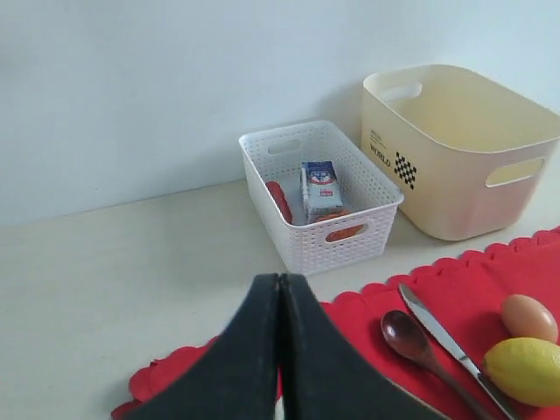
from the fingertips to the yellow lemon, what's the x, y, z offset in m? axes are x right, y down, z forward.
(0.203, 0.115, 0.246)
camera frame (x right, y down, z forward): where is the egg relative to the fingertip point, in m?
(0.236, 0.089, 0.297)
